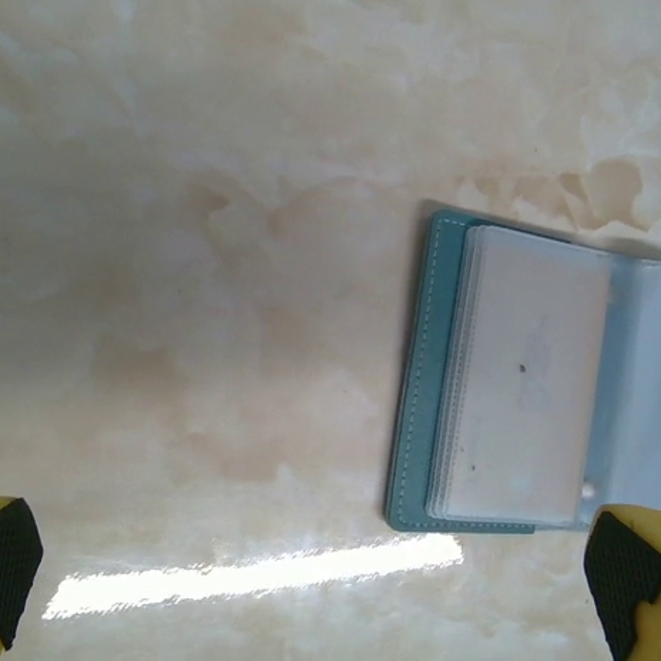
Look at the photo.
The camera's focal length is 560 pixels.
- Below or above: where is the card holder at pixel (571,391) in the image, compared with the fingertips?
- above
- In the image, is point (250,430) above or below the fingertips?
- above
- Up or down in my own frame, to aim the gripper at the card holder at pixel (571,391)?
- down
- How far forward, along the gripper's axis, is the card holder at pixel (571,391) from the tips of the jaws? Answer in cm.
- 9.6 cm
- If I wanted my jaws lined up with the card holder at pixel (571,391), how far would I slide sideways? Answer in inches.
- 3.6 in to the right
